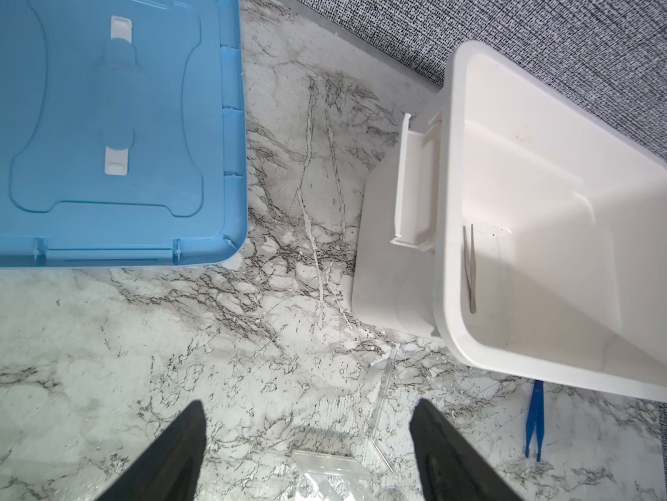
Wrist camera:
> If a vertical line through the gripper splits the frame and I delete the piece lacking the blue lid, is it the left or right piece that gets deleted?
right
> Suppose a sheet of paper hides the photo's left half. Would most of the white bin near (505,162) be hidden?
no
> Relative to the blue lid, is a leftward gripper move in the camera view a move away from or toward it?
toward
